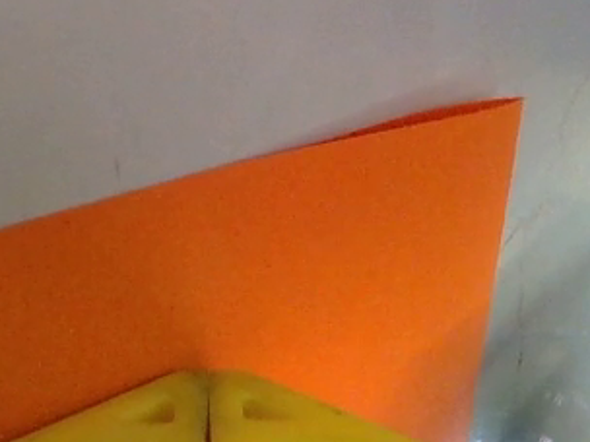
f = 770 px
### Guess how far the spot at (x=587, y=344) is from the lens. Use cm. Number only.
21.0

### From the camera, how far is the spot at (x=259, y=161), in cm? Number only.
9.2

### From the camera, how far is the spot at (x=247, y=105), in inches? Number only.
3.5

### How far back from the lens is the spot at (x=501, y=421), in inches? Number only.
7.0

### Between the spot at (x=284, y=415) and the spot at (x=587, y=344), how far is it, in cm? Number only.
14.8

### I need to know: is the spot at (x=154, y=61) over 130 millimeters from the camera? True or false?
False.

